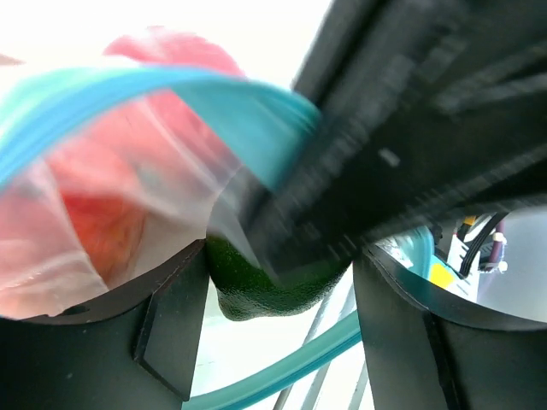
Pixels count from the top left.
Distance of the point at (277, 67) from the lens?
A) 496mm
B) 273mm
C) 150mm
B
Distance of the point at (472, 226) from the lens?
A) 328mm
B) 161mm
A
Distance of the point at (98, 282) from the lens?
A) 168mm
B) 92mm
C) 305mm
A
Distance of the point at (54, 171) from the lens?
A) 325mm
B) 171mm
B
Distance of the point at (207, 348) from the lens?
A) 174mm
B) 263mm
A
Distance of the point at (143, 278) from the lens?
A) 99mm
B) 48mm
A
